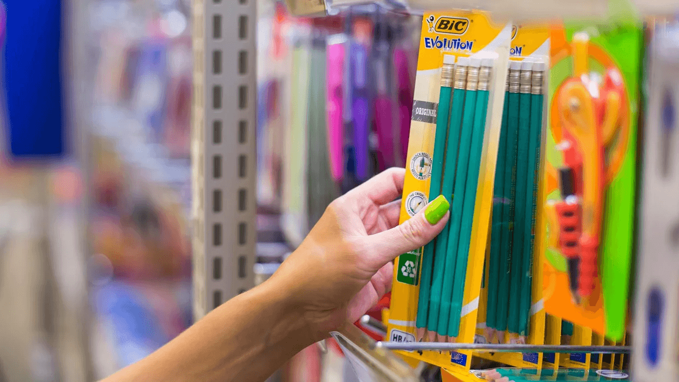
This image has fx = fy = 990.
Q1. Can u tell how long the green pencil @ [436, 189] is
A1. 7.1 inches

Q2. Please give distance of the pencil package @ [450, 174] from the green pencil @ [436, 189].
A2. 0.6 inches

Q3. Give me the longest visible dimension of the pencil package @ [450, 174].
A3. 8.7 inches

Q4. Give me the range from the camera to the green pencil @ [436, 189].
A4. 24.7 inches

